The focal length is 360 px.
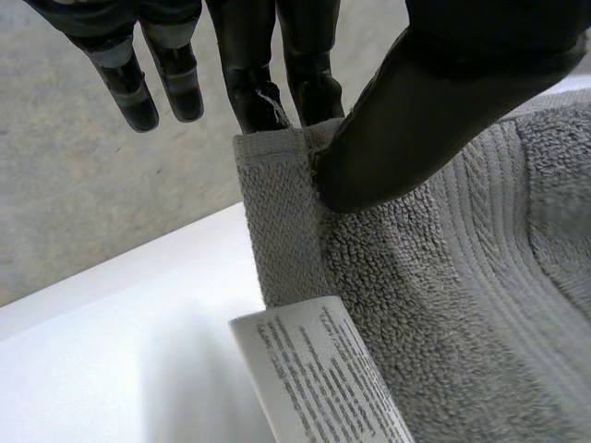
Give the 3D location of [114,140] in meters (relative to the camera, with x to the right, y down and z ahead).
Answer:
(-0.275, -0.126, 0.543)

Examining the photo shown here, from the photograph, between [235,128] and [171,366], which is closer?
[171,366]

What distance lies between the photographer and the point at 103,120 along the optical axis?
0.531m

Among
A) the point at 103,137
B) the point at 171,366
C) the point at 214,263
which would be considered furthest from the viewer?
the point at 103,137

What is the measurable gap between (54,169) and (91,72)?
0.149 metres

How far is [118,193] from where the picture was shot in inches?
22.13

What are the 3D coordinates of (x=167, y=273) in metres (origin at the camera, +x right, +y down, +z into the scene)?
(-0.157, 0.060, 0.440)

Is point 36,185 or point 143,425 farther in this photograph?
point 36,185

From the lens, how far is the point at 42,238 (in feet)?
1.743

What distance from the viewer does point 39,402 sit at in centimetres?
28.4

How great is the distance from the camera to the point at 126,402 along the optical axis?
0.252m

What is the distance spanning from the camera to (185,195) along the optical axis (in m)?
0.608

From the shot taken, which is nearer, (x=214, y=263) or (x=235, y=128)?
(x=214, y=263)

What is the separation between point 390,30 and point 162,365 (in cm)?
71.6

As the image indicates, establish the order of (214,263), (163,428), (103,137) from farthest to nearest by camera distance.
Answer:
(103,137)
(214,263)
(163,428)

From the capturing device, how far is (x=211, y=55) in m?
0.576

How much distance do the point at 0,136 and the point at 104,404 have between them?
42.5cm

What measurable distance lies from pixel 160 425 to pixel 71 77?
490mm

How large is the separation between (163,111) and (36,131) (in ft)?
0.570

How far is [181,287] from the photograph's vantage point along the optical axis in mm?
391

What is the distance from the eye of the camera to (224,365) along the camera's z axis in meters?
0.255

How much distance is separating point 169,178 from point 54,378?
352 millimetres

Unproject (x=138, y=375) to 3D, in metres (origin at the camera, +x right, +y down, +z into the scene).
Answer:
(-0.121, 0.115, 0.275)
